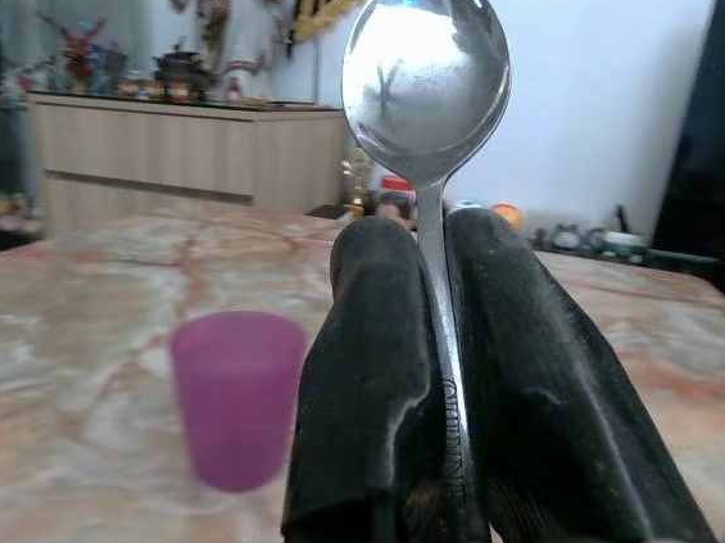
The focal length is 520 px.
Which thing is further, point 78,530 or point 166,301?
point 166,301

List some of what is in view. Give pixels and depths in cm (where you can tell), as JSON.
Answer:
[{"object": "cup", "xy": [238, 396]}, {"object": "spoon", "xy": [427, 60], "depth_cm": 11.1}]

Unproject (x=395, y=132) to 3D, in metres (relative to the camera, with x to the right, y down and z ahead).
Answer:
(0.007, -0.031, 0.113)

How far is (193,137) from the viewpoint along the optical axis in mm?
1045

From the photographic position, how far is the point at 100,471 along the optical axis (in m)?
0.290

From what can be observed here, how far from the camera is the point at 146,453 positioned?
0.307 meters

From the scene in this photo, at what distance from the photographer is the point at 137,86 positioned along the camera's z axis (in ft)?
3.632

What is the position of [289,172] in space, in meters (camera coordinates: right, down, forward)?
(-0.170, -0.228, 1.177)

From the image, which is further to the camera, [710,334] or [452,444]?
[710,334]

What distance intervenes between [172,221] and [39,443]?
1.796 ft

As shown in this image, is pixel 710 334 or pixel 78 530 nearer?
pixel 78 530

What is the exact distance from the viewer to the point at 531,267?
0.072 meters

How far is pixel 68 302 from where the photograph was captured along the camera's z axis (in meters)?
0.494

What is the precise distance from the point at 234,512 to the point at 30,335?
10.74 inches

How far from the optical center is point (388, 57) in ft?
0.372

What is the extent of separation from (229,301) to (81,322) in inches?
5.27

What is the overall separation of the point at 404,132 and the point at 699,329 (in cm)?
58.0

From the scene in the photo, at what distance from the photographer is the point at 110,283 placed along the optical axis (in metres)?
0.550
